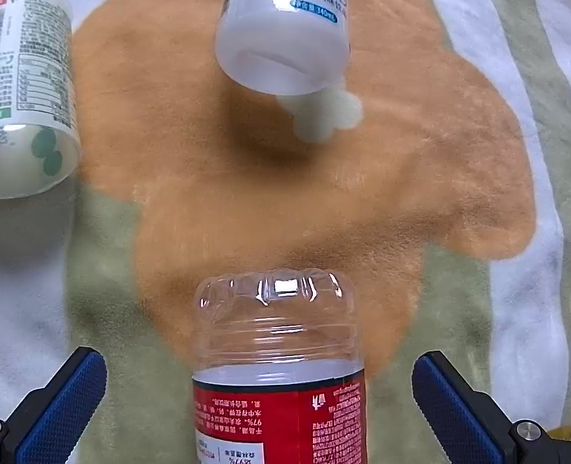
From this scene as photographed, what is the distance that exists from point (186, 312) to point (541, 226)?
0.210 m

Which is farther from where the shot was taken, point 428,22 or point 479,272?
point 428,22

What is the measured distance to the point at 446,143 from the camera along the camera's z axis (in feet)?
0.609

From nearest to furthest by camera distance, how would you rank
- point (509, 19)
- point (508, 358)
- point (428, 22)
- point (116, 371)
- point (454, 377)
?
point (454, 377) → point (116, 371) → point (508, 358) → point (428, 22) → point (509, 19)

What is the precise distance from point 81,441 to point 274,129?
18.0 cm

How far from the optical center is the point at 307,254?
0.544 feet

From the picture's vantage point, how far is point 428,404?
0.327ft

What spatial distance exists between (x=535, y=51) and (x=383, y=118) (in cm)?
19.3

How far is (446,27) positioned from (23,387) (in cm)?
32.7

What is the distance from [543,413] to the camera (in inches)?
6.45

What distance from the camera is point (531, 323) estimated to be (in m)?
0.175

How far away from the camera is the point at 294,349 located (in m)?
0.105

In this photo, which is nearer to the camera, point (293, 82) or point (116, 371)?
point (116, 371)

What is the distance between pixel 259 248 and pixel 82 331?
89mm

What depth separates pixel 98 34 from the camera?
0.168 meters

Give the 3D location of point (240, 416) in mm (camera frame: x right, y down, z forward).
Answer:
(-13, 54, 98)

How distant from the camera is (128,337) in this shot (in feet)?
0.475

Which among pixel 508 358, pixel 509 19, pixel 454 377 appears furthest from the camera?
pixel 509 19

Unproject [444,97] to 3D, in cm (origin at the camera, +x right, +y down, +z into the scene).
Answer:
(9.4, -8.0, 19.2)

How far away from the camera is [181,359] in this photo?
0.148 meters

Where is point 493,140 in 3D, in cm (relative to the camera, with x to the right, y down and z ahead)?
(12.8, -5.7, 19.3)

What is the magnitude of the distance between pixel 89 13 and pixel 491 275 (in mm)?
279

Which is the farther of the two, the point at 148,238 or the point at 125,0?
the point at 125,0
